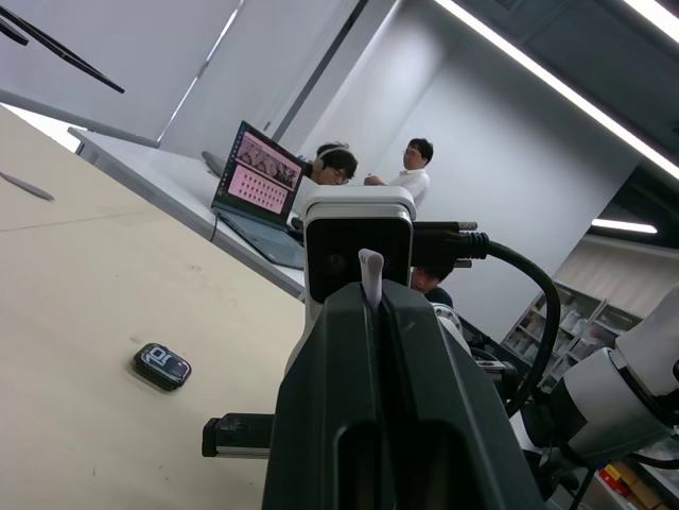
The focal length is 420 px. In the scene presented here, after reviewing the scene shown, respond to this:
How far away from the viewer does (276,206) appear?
4.561 ft

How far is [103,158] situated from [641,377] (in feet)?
3.53

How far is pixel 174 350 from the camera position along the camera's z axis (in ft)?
1.17

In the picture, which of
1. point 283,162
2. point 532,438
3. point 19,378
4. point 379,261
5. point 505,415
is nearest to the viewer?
point 505,415

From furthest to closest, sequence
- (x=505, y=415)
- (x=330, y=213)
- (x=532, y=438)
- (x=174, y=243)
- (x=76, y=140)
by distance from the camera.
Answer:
(x=76, y=140)
(x=174, y=243)
(x=532, y=438)
(x=330, y=213)
(x=505, y=415)

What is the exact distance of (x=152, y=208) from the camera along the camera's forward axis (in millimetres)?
656

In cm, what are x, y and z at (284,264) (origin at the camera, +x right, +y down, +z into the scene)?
(-14.0, 1.9, 106.0)

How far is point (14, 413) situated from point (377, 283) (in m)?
0.23

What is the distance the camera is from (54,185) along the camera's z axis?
19.72 inches

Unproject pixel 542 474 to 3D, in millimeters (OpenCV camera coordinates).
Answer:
(146, 156, 296)

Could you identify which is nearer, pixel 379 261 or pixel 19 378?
pixel 379 261

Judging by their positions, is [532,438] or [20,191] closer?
[532,438]

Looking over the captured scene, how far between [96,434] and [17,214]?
272mm

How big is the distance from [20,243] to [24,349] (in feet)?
0.46

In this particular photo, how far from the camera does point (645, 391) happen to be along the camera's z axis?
256 mm

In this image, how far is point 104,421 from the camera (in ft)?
0.81

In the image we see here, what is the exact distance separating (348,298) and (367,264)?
0.01m

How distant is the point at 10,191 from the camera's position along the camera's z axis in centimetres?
42.0

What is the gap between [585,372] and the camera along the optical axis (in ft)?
0.97

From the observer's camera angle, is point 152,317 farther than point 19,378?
Yes

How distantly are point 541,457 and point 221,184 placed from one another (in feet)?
3.35

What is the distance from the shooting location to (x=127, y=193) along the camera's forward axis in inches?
25.36

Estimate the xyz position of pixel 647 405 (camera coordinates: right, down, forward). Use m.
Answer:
(0.190, 0.092, 0.254)
